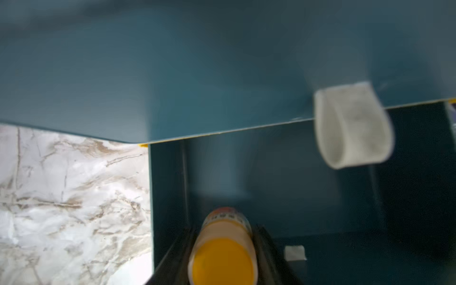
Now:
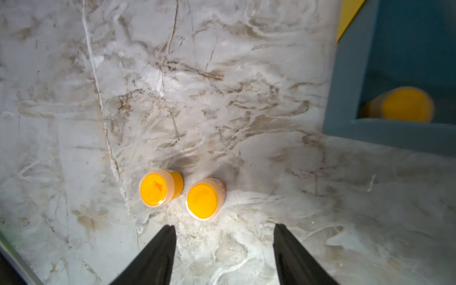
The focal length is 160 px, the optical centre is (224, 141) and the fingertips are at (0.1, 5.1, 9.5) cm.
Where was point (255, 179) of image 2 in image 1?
out of view
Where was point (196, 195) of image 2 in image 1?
out of view
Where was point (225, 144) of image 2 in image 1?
[97, 282]
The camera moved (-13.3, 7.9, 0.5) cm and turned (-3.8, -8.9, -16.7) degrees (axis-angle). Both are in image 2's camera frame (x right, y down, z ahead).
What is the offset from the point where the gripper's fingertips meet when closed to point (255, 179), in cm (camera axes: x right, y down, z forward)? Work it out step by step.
Same point in image 1: out of view, so can't triangulate
Depth by eye ≈ 17.1 cm
Right of the camera ≈ 3.3 cm
Down from the camera ≈ 3.8 cm
From the fingertips = (right, down, depth) - fingertips = (3.3, 3.8, 17.1) - (0.1, 5.1, 9.5) = (3.2, -1.3, 7.6) cm
Would closing now pinch that exact spot? no
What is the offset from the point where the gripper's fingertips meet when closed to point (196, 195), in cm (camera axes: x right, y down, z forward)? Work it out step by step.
Same point in image 1: out of view, so can't triangulate
Depth by eye ≈ 14.7 cm
Right of the camera ≈ -2.6 cm
Down from the camera ≈ 4.7 cm
From the fingertips = (right, down, depth) - fingertips = (-2.6, 4.7, 14.7) - (0.1, 5.1, 9.5) = (-2.7, -0.4, 5.2) cm
Would closing now pinch that exact spot? no
